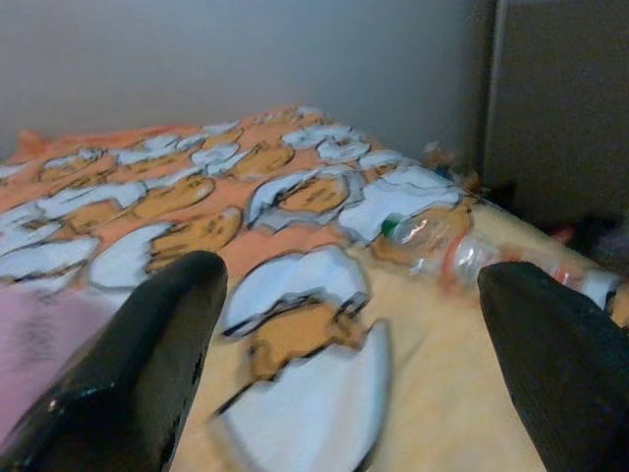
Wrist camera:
The spot at pixel (265,352) is at a depth of 313 mm.
The spot at pixel (145,352) is at a depth of 61 mm.
As for the spot at pixel (490,232) and the spot at pixel (367,397), the farther away is the spot at pixel (490,232).
The estimated depth of the spot at pixel (299,390) from the camera is 279 mm.
Straight-line distance, the spot at pixel (145,352) to the spot at pixel (490,232): 413 mm.
From the viewpoint of this photo, the spot at pixel (381,407) is 258 mm away.
In camera coordinates, the spot at pixel (310,150) has a depth of 737 mm.
